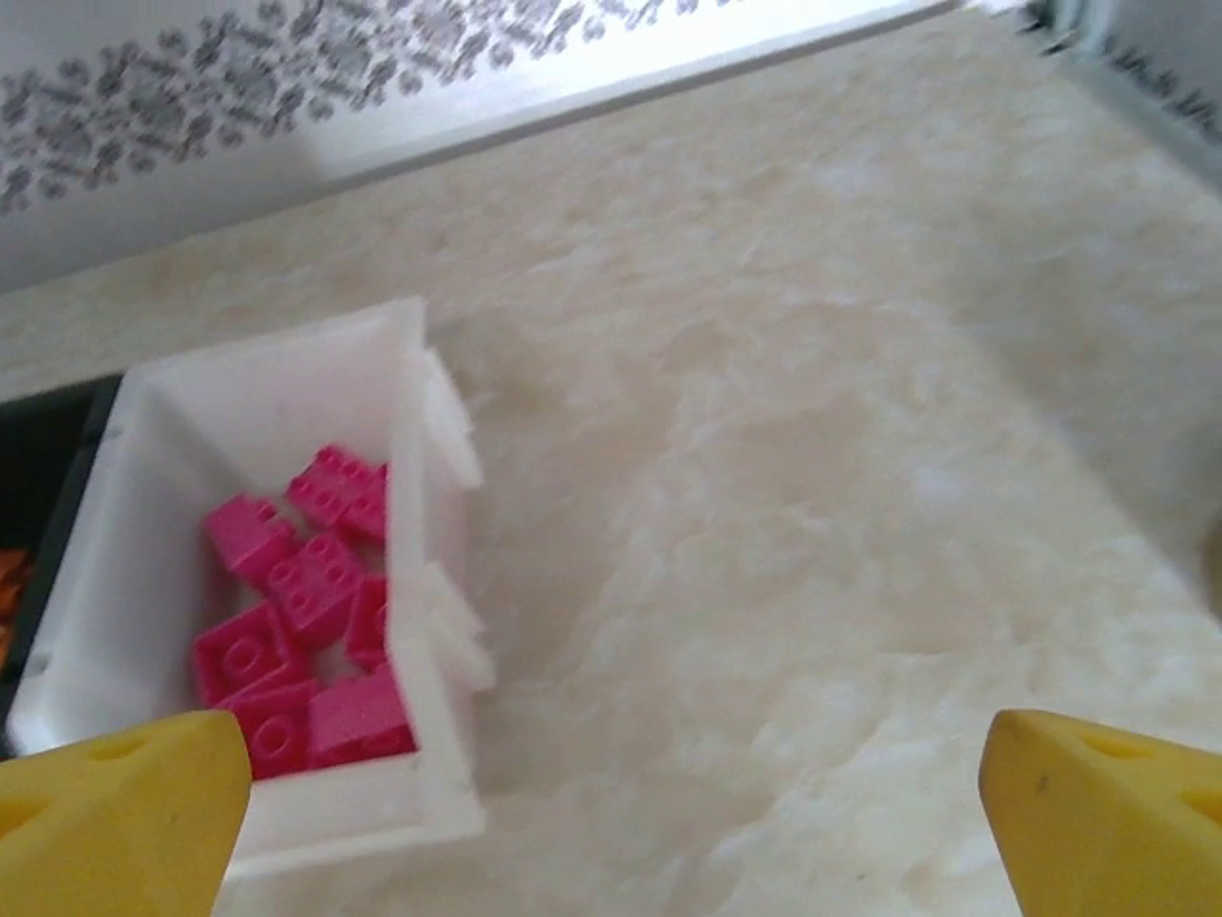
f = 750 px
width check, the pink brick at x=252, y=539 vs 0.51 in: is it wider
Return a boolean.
true
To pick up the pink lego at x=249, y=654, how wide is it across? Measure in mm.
35
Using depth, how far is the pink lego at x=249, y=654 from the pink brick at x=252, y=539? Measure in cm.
4.3
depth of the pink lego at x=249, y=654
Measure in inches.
10.8
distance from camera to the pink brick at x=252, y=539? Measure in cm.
28.7
